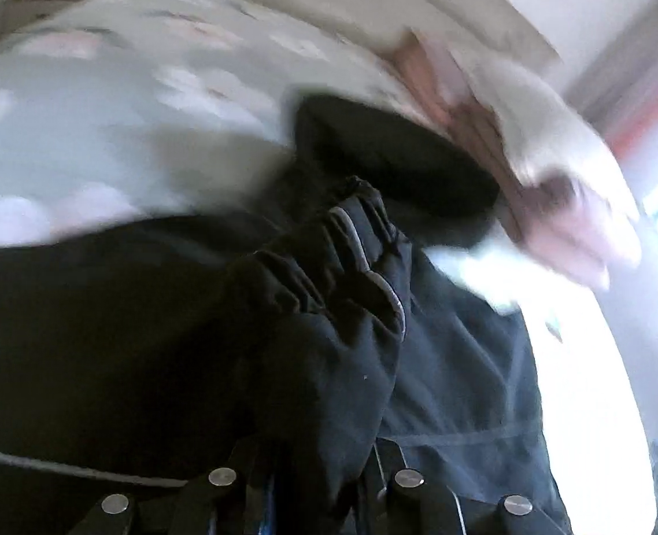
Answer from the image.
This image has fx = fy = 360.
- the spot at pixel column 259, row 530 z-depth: 0.056 m.
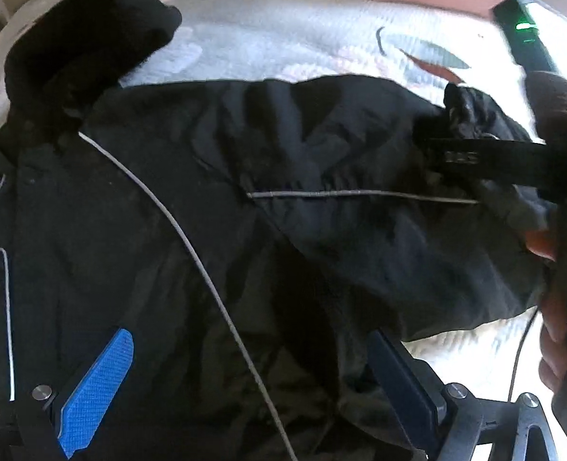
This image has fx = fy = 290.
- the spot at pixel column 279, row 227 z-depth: 0.197 m.
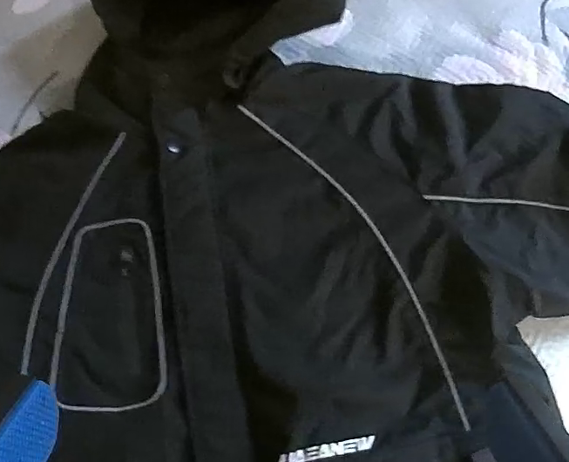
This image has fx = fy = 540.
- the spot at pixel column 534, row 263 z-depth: 0.427 m.
